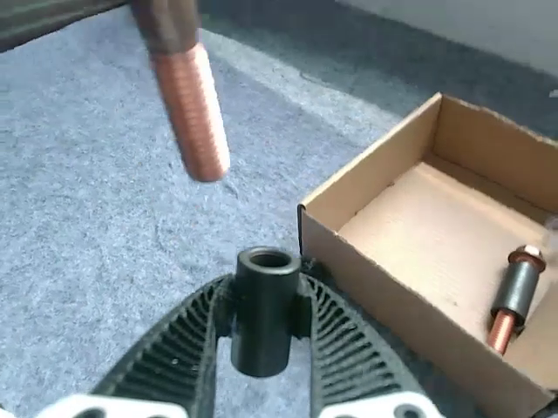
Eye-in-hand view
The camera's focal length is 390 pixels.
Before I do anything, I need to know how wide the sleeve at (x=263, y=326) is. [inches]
About 0.7 in.
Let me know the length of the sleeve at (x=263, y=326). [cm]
About 4.0 cm.
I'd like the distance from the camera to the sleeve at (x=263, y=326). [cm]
About 11.6 cm.
